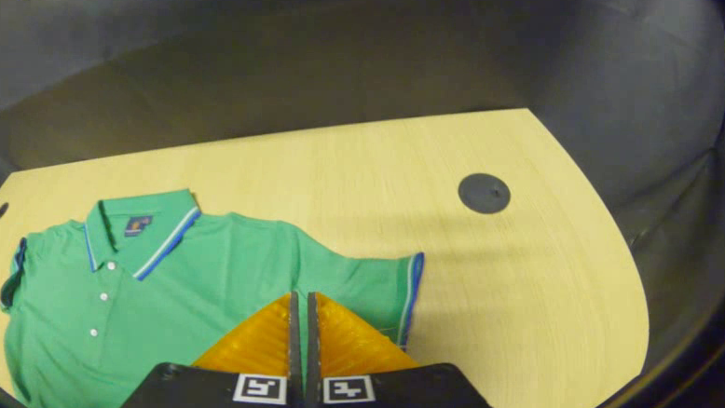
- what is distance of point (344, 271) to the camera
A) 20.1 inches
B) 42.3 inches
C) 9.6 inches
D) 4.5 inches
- C)
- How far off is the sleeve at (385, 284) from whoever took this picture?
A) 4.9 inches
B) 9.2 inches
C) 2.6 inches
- B)
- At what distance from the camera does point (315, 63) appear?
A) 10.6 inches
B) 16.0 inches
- A)
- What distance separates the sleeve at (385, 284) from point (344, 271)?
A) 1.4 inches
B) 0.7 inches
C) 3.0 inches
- A)
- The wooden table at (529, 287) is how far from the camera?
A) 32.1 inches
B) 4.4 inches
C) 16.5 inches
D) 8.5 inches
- D)
